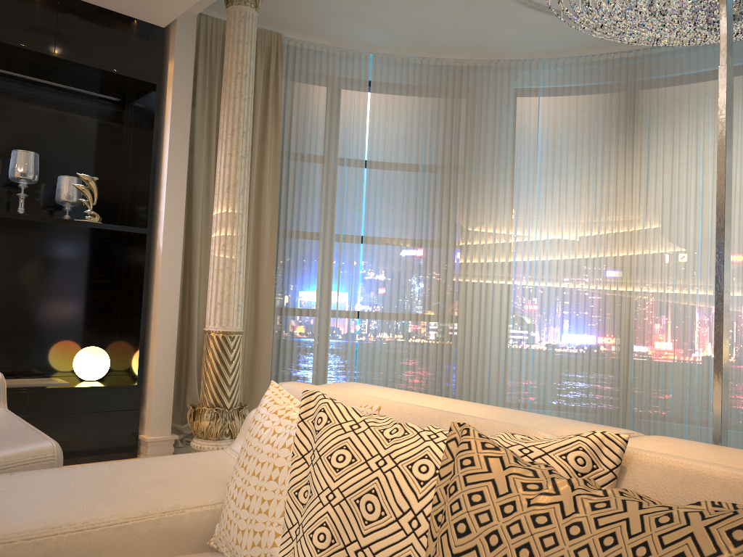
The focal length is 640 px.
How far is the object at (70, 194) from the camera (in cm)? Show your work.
Edge pixels: (68, 175), (68, 219)
Real size ≈ 27.3 cm
Size in the image = 219 − 175 = 44 px
Distance = focal length × real size / size in the image = 640 × 27.3 / 44 = 397.1 cm
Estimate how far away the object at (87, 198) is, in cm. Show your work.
Edge pixels: (85, 174), (88, 221)
Real size ≈ 28.5 cm
Size in the image = √((88 − 85)² + (221 − 174)²) = 47 px
Distance = focal length × real size / size in the image = 640 × 28.5 / 47 = 388.1 cm
